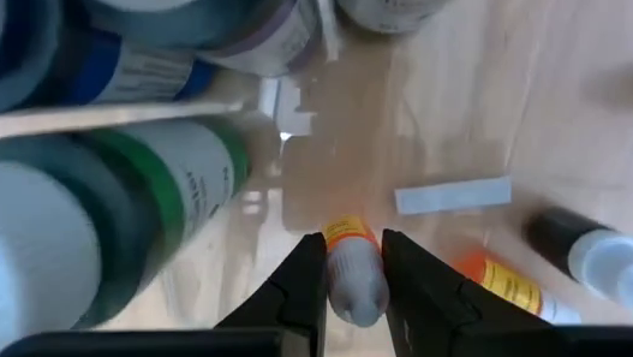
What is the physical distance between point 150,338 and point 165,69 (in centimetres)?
7.1

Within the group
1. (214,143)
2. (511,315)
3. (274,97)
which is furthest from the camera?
(274,97)

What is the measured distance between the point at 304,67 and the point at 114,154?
0.242 ft

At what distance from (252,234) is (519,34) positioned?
0.111 m

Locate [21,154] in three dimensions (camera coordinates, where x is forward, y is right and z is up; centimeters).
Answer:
(6.1, -4.8, 0.4)

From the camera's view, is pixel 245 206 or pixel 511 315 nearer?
pixel 511 315

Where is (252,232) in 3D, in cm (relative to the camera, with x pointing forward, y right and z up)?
(14.1, -2.3, -2.0)

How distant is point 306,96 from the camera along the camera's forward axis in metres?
0.130

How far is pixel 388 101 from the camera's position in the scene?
0.129 meters

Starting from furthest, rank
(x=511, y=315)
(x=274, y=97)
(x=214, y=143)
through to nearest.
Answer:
1. (x=274, y=97)
2. (x=214, y=143)
3. (x=511, y=315)

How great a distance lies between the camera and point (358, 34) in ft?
0.409

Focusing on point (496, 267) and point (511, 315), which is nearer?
point (511, 315)

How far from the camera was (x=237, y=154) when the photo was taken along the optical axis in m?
0.121

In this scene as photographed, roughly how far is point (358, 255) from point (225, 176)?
0.042m

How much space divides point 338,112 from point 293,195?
0.107 feet

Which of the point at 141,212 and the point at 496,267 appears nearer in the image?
the point at 141,212

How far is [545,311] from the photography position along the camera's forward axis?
0.120m

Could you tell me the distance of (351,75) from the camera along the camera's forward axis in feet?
0.418

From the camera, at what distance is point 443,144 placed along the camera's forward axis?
130mm

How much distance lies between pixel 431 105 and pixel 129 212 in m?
0.098

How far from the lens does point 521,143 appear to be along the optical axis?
129 mm

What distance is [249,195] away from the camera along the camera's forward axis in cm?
13.8

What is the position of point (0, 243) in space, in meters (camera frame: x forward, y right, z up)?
(0.045, -0.037, -0.008)
